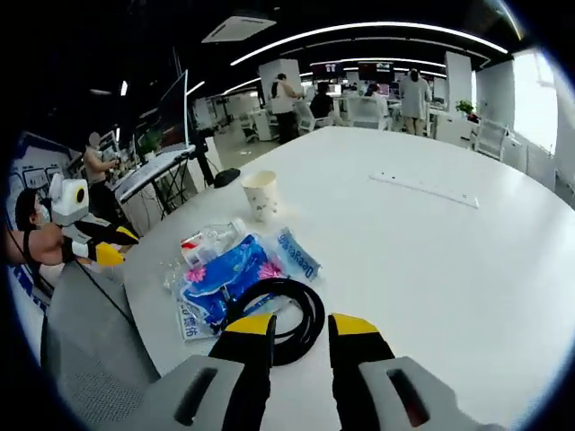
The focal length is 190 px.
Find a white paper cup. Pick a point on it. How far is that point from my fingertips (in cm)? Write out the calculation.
Where the fingertips would meet: pixel (313, 302), depth ≈ 12.8 cm
White paper cup: pixel (260, 188), depth ≈ 30.5 cm
Ahead = object depth − fingertip depth = 30.5 − 12.8 = 17.7 cm
Right of the fingertips ≈ -7.1 cm
Down from the fingertips ≈ -11.6 cm
Straight-line distance = √(ahead² + right² + down²) = √(17.7² + (-7.1)² + (-11.6)²) = 22.3 cm
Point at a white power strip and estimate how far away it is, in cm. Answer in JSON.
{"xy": [426, 189], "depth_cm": 37.1}
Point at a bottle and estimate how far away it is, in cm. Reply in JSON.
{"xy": [212, 240], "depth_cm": 27.0}
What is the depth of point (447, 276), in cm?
19.9
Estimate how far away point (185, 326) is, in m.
0.188
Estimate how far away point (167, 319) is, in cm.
21.3
